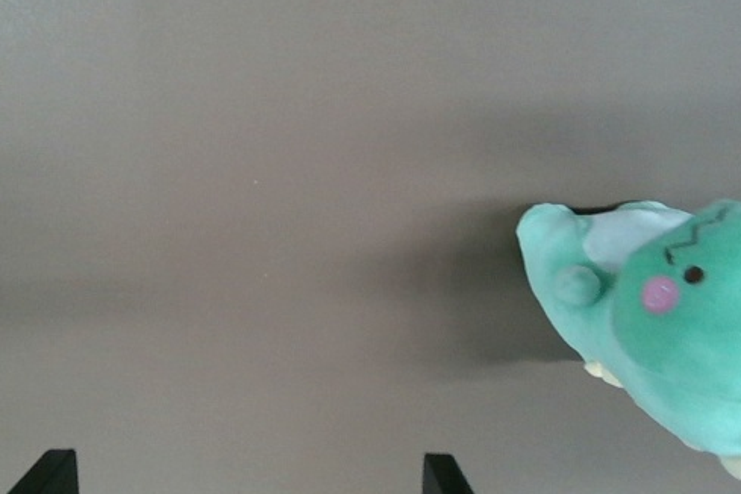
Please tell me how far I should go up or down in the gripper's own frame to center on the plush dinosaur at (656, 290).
The gripper should go 1.2 inches up.
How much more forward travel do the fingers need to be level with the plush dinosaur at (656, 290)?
Around 4.3 inches forward.
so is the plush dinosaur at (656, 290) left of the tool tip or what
no
